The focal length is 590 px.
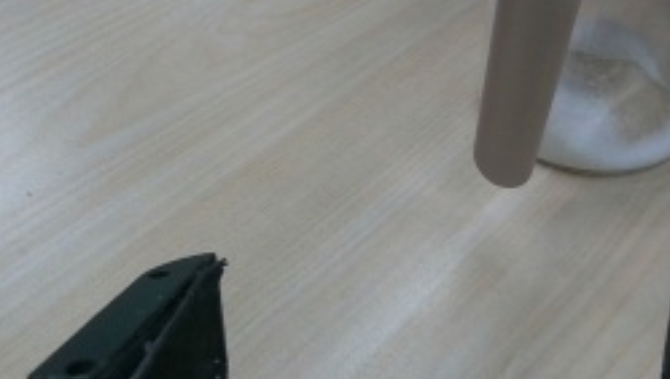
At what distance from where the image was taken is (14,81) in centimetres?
24.9

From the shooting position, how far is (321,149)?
209 millimetres

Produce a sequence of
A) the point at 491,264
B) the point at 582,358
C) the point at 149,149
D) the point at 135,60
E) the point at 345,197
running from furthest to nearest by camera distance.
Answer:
the point at 135,60
the point at 149,149
the point at 345,197
the point at 491,264
the point at 582,358

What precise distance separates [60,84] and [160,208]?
0.083 metres

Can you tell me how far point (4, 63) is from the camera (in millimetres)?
258

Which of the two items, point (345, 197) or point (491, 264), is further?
point (345, 197)

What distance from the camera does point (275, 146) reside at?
21.2 cm

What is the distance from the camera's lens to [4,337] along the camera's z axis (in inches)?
6.73

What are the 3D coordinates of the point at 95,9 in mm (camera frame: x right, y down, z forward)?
(-105, -79, 280)

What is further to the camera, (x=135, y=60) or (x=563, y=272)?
(x=135, y=60)

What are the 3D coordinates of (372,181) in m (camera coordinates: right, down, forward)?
(0.013, -0.002, 0.197)

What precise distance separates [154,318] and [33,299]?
0.395 feet

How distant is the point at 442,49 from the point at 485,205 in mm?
84

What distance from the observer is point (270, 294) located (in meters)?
0.172

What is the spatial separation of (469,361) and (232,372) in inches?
2.50

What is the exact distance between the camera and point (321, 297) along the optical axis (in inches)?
6.67

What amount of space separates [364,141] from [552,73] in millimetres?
87

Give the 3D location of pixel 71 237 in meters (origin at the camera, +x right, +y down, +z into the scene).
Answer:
(-0.082, 0.016, 0.193)

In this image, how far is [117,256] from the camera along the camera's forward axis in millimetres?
186

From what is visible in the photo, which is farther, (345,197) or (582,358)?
(345,197)

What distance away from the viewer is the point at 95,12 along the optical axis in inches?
10.98

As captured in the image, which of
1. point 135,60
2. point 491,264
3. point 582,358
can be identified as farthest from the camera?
point 135,60
